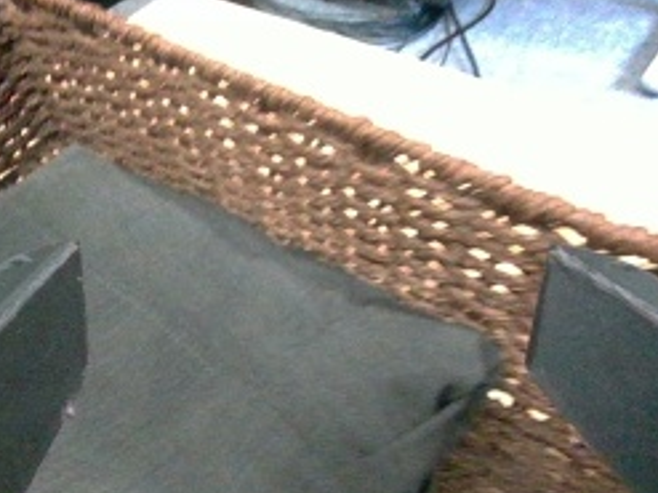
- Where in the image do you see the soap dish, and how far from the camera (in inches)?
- The camera can't see the soap dish from here.
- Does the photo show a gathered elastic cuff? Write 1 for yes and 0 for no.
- 0
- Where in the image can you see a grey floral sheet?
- I don't see a grey floral sheet.
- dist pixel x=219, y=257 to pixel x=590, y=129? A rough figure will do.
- 10 inches
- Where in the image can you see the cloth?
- x=219, y=318
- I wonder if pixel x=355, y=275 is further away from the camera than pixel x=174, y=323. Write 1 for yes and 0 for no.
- 1
